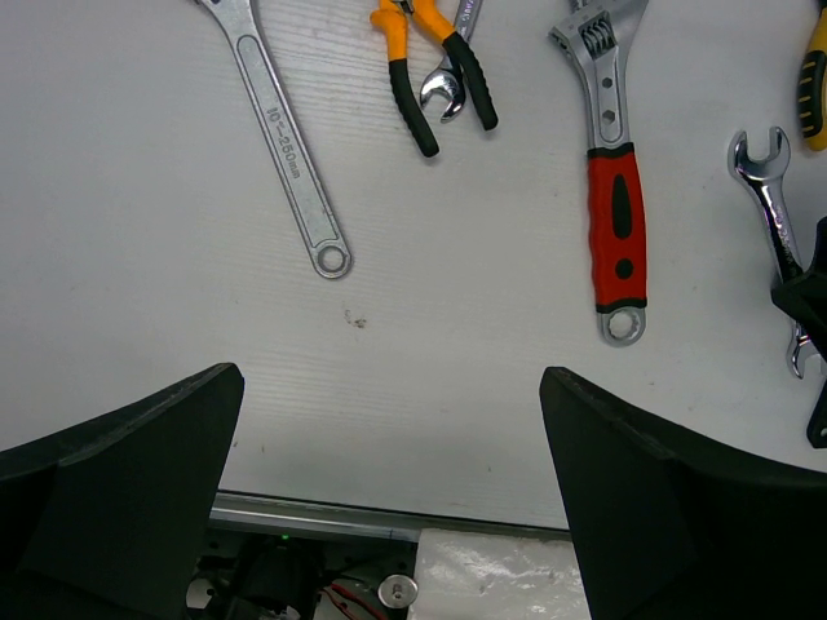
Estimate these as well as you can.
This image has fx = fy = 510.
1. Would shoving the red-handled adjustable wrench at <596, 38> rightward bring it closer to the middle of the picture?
no
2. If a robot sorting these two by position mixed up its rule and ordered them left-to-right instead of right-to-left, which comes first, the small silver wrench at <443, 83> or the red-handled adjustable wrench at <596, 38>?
the small silver wrench
